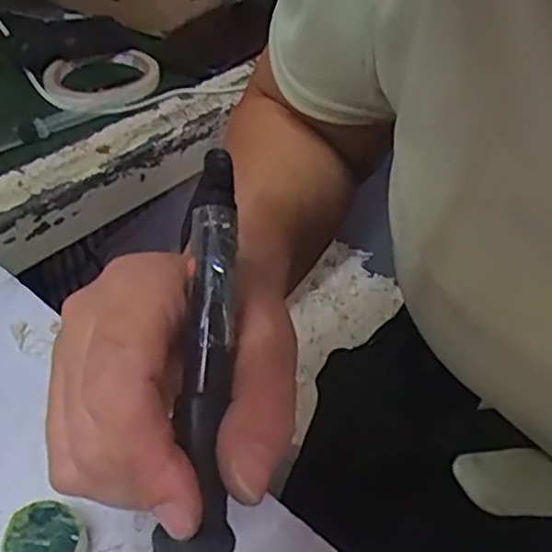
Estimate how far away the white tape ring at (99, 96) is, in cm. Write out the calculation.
Edge pixels: (43, 88), (160, 72)
Physical span ≈ 10.0 cm
Span in the image = √((160 - 43)² + (88 - 72)²) = 118 px
Focal length ≈ 690 px
Depth = focal length · physical span / span in the image = 690 · 10.0 / 118 = 58.5 cm
